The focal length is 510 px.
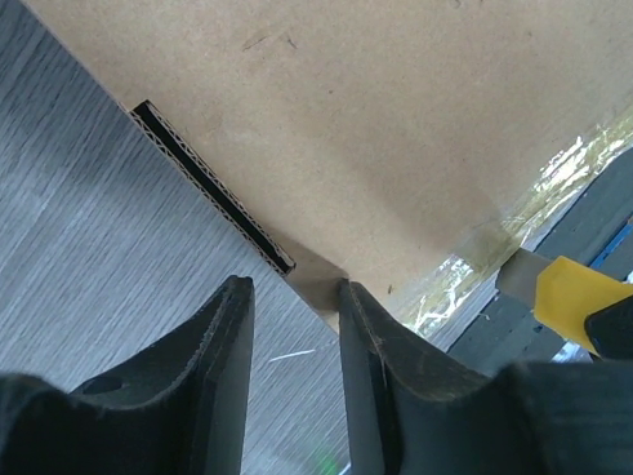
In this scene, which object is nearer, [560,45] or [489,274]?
[560,45]

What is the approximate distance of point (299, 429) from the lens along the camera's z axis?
10.97 inches

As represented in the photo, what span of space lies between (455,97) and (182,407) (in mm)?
106

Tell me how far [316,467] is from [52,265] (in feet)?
0.679

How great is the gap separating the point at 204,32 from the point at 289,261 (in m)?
0.061

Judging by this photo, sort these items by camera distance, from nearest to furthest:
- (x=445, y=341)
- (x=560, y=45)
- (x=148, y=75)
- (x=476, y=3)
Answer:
(x=148, y=75) → (x=476, y=3) → (x=560, y=45) → (x=445, y=341)

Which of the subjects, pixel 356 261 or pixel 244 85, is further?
pixel 356 261

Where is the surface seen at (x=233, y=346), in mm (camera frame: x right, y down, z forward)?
(-17, 23, 105)

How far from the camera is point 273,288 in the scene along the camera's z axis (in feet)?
0.721

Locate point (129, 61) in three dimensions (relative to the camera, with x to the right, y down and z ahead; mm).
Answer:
(-35, -33, 92)

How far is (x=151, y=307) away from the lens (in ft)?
0.644

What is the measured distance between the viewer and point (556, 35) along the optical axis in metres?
0.140

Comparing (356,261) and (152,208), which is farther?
(152,208)

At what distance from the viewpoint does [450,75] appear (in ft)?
0.426

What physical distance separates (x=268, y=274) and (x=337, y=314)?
0.219 feet

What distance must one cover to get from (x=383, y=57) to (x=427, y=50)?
0.013 metres

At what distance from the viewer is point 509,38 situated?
133 mm

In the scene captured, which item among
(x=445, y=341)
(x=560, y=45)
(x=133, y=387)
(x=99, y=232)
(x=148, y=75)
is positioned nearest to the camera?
(x=133, y=387)

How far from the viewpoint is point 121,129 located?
15.9cm

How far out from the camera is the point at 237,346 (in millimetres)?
111

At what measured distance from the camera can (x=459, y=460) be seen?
4.8 cm

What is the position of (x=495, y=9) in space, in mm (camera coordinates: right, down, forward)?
(45, -57, 126)

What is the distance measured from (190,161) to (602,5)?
125 millimetres
